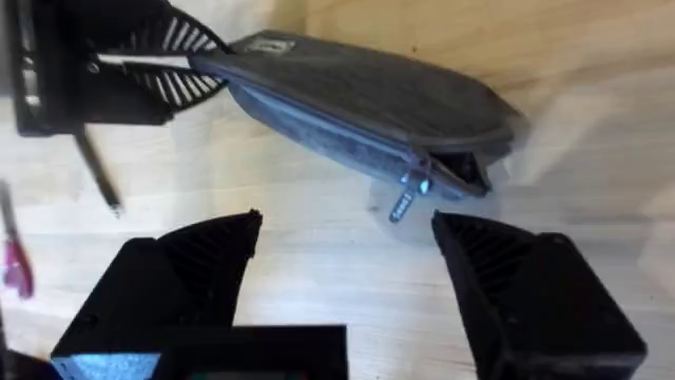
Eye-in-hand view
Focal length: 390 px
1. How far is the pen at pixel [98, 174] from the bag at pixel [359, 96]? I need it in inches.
17.4
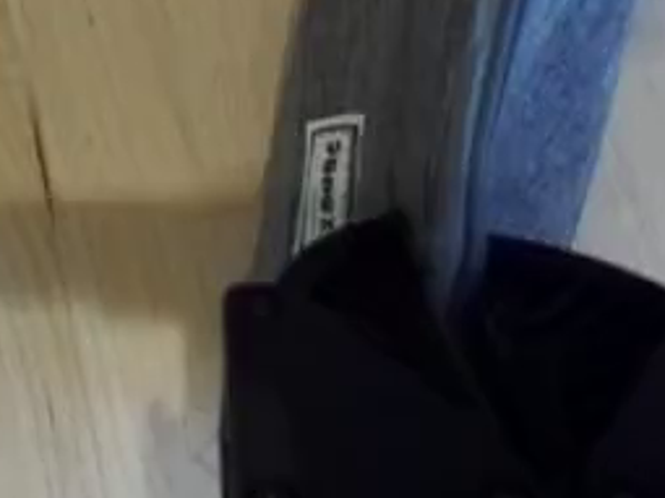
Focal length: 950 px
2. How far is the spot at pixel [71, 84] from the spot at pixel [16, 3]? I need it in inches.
1.2
